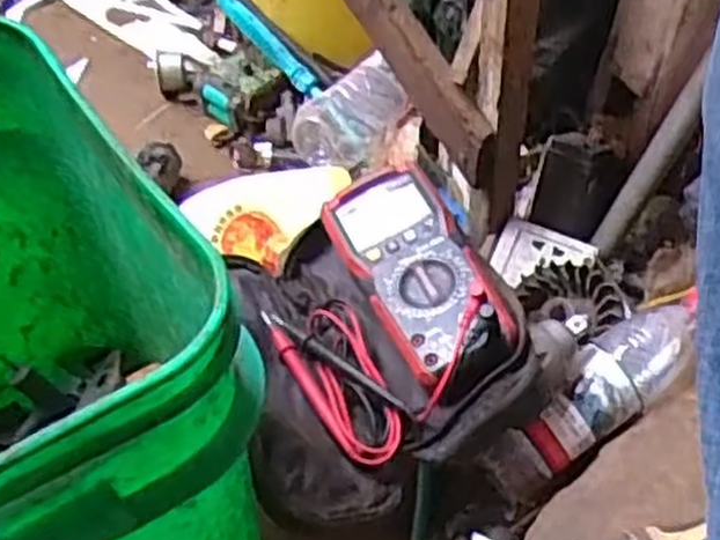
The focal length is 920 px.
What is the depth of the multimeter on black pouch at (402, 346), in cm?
66.9
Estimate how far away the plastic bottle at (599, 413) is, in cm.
70.5
